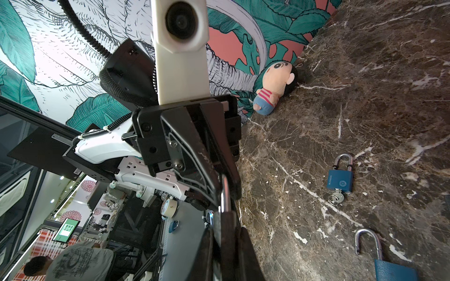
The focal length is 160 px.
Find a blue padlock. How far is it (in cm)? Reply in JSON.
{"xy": [339, 180], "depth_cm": 28.7}
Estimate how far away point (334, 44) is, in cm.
47.5
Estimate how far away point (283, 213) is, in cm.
36.1
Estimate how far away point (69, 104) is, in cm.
60.1
